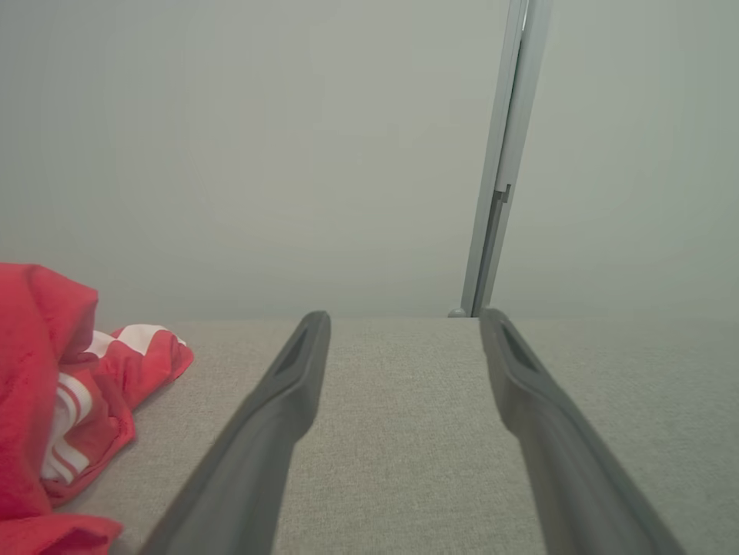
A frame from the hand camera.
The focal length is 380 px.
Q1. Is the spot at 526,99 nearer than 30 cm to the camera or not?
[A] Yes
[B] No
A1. B

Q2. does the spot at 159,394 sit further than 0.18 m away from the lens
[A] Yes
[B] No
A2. A

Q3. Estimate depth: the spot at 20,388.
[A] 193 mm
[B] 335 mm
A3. A

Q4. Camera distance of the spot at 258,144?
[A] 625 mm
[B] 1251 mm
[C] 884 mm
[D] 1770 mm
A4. A

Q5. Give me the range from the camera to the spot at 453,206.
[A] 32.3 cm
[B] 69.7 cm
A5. B

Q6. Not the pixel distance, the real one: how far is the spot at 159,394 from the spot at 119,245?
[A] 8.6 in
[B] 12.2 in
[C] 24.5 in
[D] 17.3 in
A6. D

